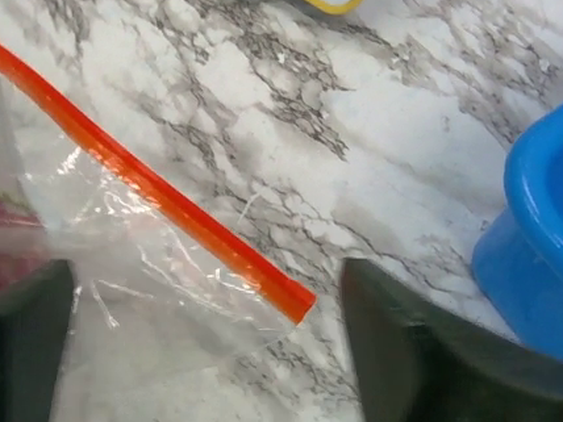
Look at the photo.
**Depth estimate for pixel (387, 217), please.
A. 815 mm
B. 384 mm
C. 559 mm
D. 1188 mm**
B

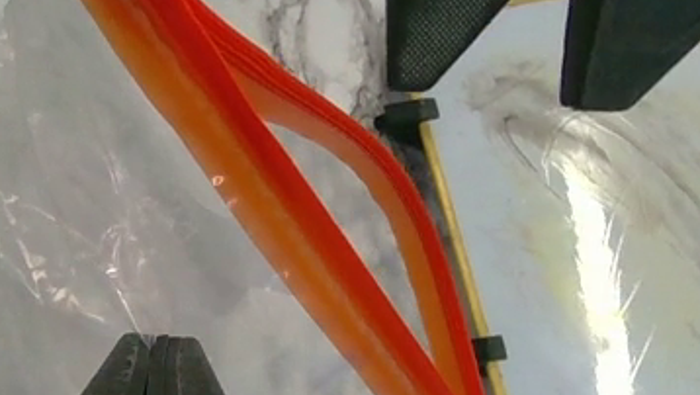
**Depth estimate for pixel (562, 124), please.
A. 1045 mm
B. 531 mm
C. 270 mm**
B

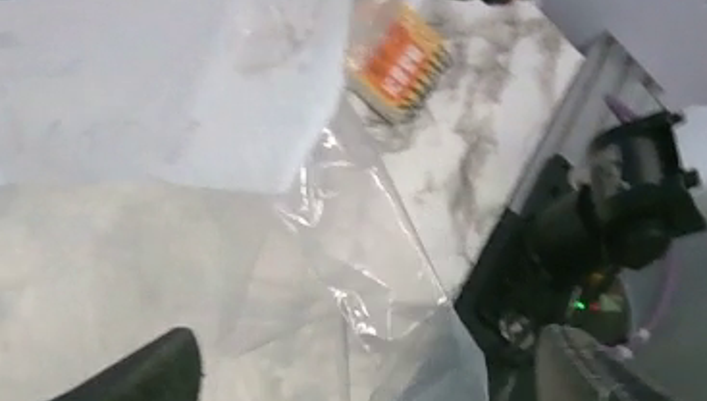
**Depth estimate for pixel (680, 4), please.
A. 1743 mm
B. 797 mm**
B

